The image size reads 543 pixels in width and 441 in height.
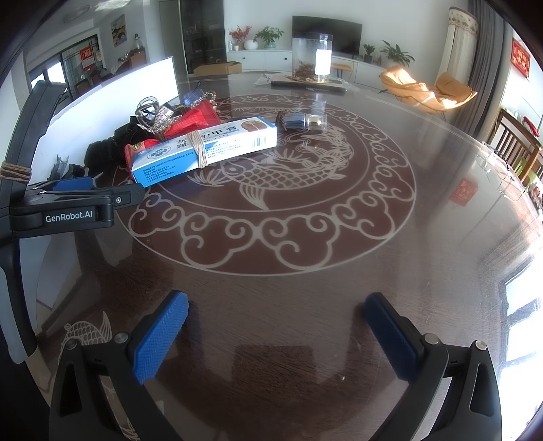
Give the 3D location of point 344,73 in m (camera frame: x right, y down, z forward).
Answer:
(0.845, -1.930, 1.883)

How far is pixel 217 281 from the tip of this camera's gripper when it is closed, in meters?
0.04

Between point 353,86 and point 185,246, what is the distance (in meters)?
0.48

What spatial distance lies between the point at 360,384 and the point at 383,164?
8.08 inches

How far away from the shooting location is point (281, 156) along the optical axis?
19.6 centimetres

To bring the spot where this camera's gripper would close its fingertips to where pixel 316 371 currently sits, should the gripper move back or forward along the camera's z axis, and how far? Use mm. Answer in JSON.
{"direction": "back", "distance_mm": 37}

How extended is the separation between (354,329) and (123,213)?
0.20 m

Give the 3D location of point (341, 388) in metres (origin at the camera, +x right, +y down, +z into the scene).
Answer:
(0.035, 0.083, 0.085)

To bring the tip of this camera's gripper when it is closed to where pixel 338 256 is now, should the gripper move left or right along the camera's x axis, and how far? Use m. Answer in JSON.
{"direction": "right", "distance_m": 0.041}

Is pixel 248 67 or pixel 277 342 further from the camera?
pixel 248 67

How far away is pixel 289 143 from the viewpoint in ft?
0.69

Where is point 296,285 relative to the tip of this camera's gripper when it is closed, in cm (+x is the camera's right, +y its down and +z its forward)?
(1.2, -0.6, -0.8)

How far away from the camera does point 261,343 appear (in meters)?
0.10

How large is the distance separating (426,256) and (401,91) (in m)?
1.85

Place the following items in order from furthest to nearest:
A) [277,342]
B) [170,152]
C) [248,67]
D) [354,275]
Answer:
[248,67], [170,152], [354,275], [277,342]

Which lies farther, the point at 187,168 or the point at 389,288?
the point at 187,168

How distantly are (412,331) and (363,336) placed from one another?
0.130 ft

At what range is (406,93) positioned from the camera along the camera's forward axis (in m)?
1.16

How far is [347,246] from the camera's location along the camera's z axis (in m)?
0.14

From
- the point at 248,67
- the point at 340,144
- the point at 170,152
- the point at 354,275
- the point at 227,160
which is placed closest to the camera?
the point at 354,275

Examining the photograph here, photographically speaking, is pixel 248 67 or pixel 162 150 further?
pixel 248 67

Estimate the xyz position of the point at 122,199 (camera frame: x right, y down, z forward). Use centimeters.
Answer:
(-11.9, -2.6, 13.0)

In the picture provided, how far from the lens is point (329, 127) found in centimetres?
23.9

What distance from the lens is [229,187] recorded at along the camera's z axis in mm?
169

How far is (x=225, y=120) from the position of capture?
0.825ft

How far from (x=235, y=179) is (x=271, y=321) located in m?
0.12

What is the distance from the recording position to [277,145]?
0.686 feet
